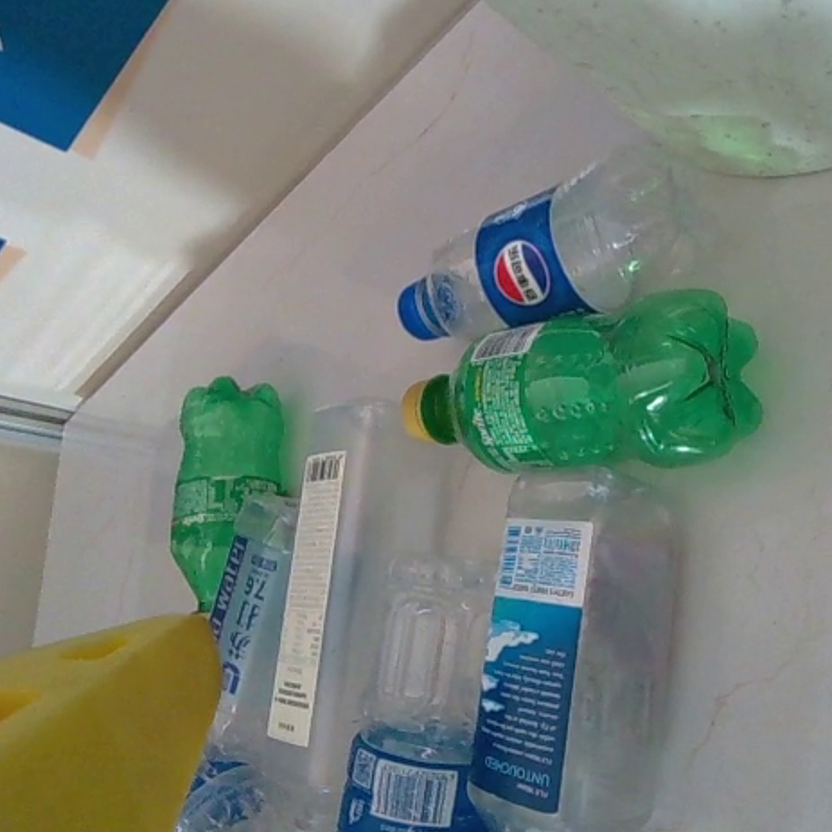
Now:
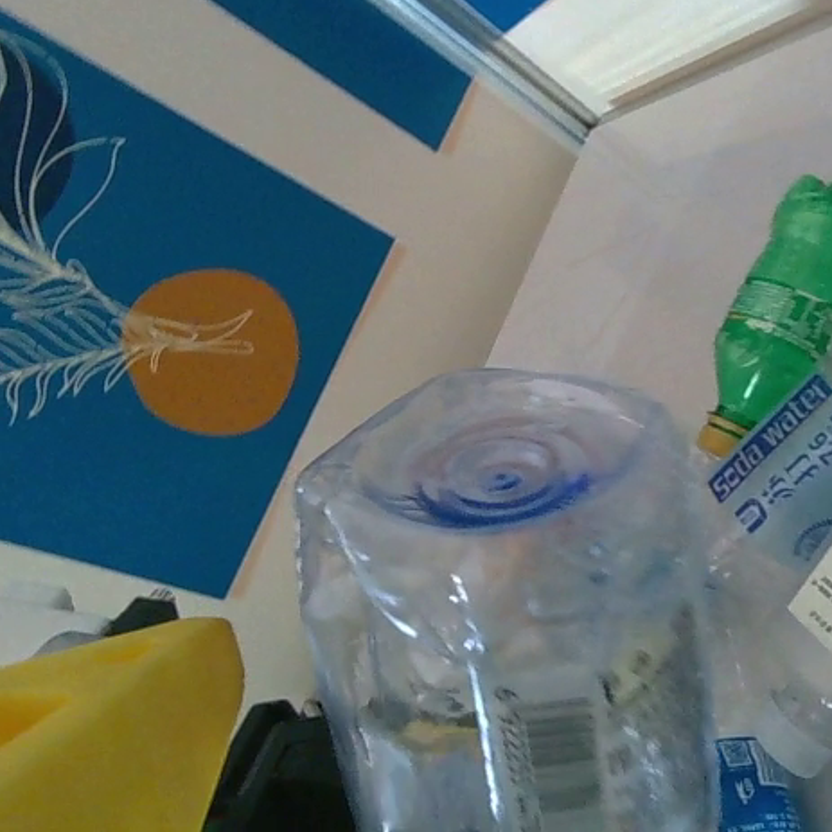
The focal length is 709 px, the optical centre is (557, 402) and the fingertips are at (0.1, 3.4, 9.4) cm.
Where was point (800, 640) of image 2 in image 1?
[285, 753]
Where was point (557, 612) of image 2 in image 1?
out of view
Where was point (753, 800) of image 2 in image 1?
out of view
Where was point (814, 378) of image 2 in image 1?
[235, 538]
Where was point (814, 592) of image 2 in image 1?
[277, 706]
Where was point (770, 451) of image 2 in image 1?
[224, 616]
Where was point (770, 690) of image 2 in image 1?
[294, 822]
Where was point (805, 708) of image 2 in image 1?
[318, 810]
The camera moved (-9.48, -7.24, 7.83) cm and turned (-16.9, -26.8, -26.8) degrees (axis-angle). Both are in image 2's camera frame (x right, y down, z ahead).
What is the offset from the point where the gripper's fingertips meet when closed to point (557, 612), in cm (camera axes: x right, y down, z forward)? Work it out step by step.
In image 1: out of view, so can't triangulate
Depth ≈ 8.9 cm
Right of the camera = (x - centre x) · depth / focal length = (557 - 557) · 8.9 / 709 = 0.0 cm
Down from the camera = (y - centre y) · depth / focal length = (612 - 402) · 8.9 / 709 = 2.6 cm
Offset = (right, down, depth) - fingertips = (0.0, 2.6, 8.9) - (0.1, 3.4, 9.4) = (-0.1, -0.8, -0.5) cm
Would closing now pinch that exact spot? yes
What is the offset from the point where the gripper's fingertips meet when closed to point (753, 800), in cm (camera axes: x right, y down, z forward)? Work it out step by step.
In image 1: out of view, so can't triangulate
Depth ≈ 27.5 cm
Right of the camera ≈ 7.7 cm
Down from the camera ≈ 15.6 cm
Offset = (right, down, depth) - fingertips = (7.7, 15.6, 27.5) - (0.1, 3.4, 9.4) = (7.6, 12.2, 18.1) cm
Would closing now pinch that exact spot? no
